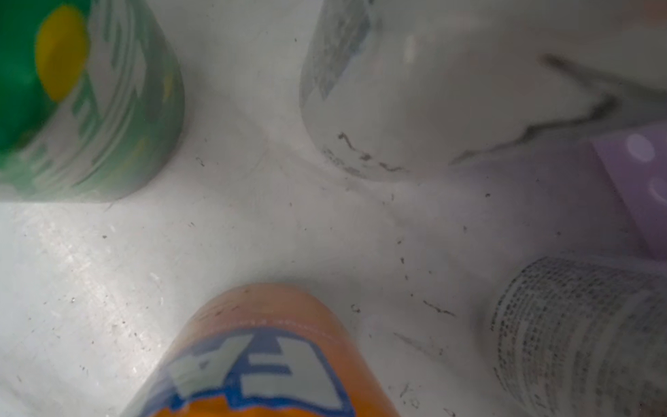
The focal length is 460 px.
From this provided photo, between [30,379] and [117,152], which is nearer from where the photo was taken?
[117,152]

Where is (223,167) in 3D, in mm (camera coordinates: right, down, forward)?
(-41, -13, 162)

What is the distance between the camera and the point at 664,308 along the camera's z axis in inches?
4.48

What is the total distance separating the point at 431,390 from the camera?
17.5 cm

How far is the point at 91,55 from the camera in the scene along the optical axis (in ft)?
0.23

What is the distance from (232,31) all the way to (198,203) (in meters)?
0.06

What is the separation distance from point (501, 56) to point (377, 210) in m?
0.11

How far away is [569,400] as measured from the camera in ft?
0.42

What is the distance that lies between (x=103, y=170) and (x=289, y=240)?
0.252ft

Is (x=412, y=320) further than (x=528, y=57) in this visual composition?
Yes

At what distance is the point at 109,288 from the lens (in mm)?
156

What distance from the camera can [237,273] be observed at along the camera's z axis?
16.3 cm

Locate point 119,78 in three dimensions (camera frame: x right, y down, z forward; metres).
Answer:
(-0.041, -0.023, 0.083)

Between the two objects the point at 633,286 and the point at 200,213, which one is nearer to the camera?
the point at 633,286

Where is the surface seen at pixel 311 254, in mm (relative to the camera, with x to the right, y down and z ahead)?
(-9, 16, 168)

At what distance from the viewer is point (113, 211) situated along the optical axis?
0.16 m

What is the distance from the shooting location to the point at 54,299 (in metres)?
0.15

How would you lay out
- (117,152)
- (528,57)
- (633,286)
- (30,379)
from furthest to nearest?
1. (30,379)
2. (633,286)
3. (117,152)
4. (528,57)

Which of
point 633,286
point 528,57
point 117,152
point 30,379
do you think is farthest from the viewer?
point 30,379

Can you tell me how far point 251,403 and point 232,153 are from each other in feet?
0.37

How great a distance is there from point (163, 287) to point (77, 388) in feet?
0.16

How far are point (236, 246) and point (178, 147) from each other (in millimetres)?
39

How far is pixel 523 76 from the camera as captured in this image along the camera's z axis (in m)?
0.06
